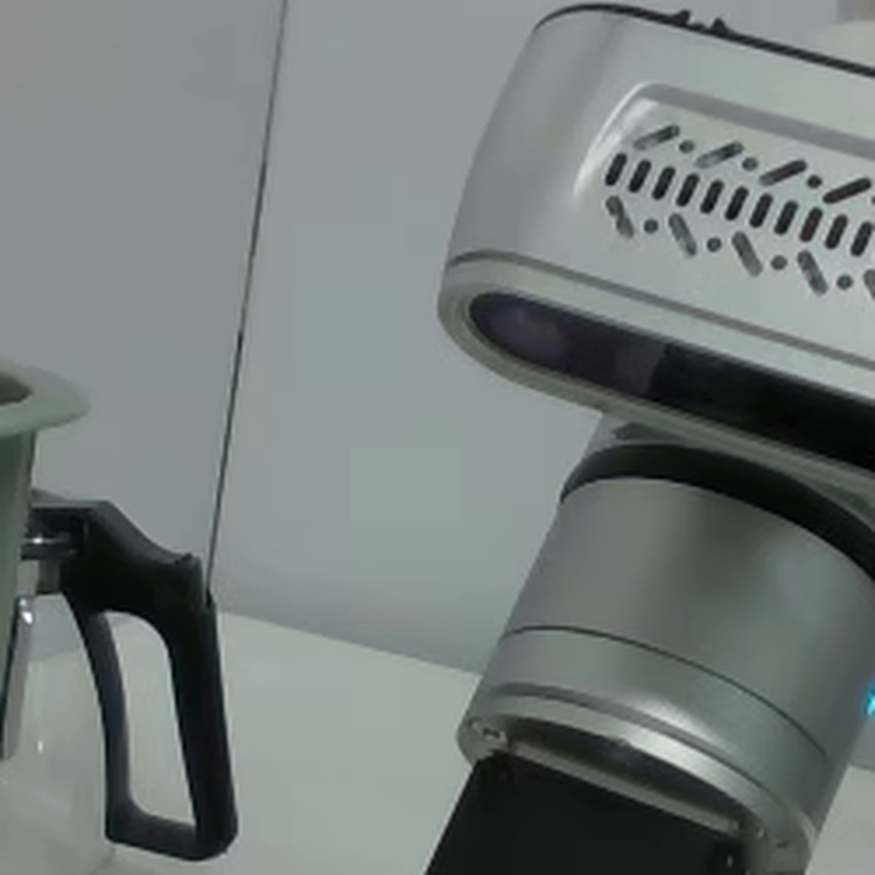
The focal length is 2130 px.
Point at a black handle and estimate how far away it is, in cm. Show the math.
Pixel: (120, 572)
Edge pixels: (109, 504), (194, 858)
Span in the image = sqrt((194 - 109)^2 + (858 - 504)^2) = 364 px
Physical span ≈ 11.2 cm
Distance = focal length * physical span / span in the image = 2130 * 11.2 / 364 = 65.5 cm
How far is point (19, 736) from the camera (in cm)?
68.6
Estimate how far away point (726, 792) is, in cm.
29.5
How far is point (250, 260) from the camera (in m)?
1.00
